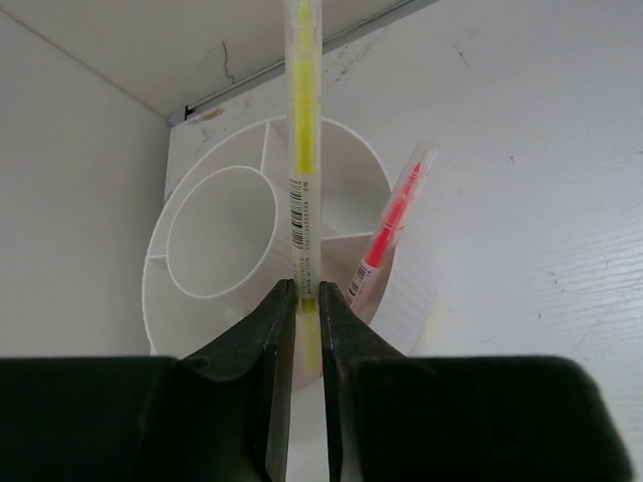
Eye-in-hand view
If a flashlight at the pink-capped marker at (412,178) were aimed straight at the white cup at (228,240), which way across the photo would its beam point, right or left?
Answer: left
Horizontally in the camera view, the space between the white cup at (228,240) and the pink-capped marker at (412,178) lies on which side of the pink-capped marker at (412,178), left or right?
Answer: left
